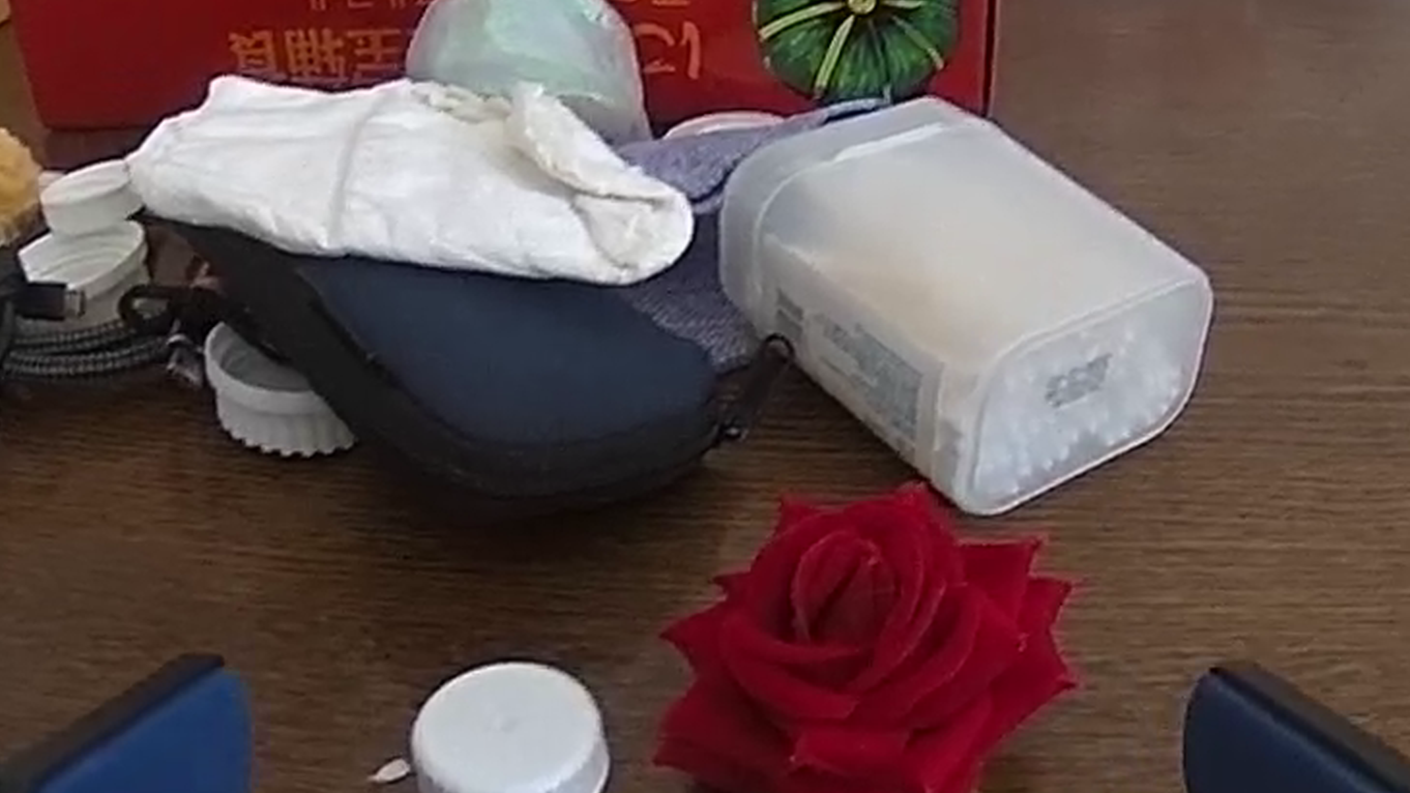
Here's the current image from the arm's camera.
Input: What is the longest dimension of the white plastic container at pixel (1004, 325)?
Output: 9.3 centimetres
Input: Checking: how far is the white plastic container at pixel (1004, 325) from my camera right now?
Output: 24.7 centimetres
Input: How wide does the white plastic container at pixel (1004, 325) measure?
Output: 6.4 centimetres
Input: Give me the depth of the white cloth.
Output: 28.1 centimetres
